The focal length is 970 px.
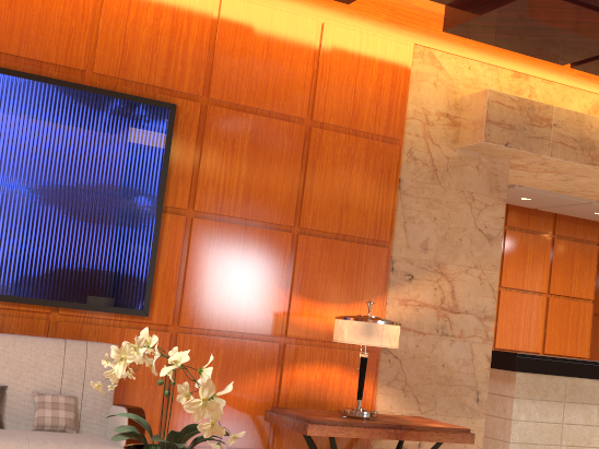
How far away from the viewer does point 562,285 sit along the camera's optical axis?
1283 cm

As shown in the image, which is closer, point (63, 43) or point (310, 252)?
point (63, 43)

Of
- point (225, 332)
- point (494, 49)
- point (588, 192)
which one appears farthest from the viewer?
point (588, 192)

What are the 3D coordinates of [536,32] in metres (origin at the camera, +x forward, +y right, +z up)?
(6.34, 1.57, 1.28)

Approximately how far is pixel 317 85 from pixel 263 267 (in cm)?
141

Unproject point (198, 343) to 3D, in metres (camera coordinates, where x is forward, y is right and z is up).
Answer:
(6.74, -0.69, -0.82)

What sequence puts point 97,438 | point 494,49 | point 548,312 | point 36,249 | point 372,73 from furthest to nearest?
1. point 548,312
2. point 494,49
3. point 372,73
4. point 36,249
5. point 97,438

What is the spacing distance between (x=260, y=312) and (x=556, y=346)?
6.98 meters

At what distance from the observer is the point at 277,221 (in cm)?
701

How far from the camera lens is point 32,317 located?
6.34 m

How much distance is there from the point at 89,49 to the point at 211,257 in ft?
5.28

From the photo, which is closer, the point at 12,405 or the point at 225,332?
the point at 12,405

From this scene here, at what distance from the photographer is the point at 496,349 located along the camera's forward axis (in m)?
12.4

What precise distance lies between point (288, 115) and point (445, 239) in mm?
1632

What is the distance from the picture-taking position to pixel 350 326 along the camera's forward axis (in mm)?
6433

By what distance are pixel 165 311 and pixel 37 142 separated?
4.55 ft

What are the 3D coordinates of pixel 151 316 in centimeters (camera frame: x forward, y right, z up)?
(662, -99, -62)

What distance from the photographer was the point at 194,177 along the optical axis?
681 centimetres

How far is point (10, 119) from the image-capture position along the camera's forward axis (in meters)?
6.27

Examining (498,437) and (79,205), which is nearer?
(79,205)

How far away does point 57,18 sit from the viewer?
6.47m

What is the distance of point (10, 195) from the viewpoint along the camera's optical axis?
20.5 feet

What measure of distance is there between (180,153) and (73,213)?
843 millimetres
